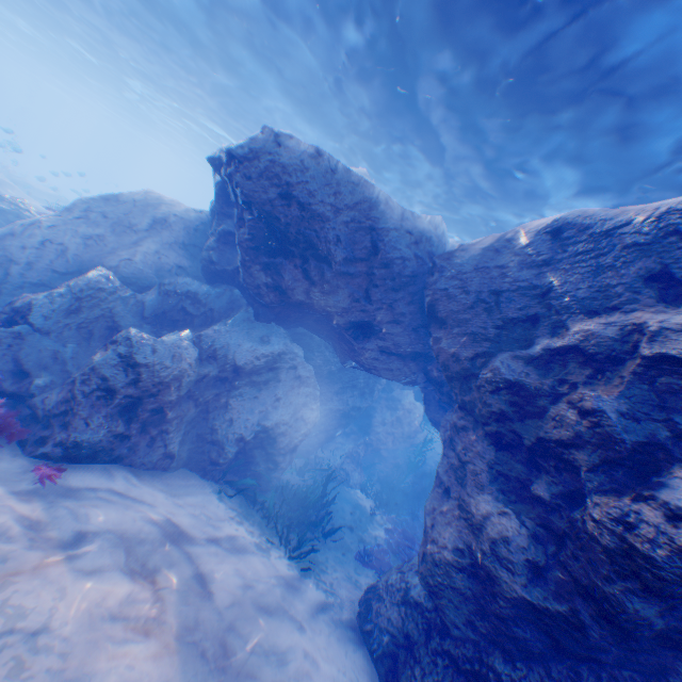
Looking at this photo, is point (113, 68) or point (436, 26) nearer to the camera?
point (436, 26)

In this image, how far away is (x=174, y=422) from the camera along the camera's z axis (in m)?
7.14

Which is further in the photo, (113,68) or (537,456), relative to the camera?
(113,68)

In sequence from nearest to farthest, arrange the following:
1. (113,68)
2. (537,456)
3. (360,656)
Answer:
(537,456)
(360,656)
(113,68)

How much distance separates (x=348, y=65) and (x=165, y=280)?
29.3 ft

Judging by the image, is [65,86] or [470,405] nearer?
[470,405]

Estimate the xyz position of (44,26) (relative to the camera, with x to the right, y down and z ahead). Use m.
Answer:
(-21.43, -22.74, 24.62)

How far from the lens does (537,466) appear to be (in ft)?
16.4

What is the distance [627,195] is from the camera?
31.9 feet

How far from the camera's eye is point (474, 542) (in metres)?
5.02

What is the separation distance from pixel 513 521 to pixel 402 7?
10642 millimetres

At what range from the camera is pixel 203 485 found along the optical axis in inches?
298

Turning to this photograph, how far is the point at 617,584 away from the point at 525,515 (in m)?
1.38

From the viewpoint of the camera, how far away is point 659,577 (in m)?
3.09

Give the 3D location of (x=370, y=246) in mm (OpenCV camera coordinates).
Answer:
(601, -1935, 6996)

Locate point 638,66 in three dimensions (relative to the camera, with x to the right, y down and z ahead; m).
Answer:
(5.56, -5.13, 6.37)

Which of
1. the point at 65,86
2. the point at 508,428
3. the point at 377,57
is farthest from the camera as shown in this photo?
the point at 65,86

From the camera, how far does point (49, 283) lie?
27.7 ft

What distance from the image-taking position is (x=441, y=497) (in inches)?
264

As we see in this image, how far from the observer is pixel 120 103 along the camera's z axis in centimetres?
3756

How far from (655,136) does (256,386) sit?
10.7 metres

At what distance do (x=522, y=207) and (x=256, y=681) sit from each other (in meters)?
15.5

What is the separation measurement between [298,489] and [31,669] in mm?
7073
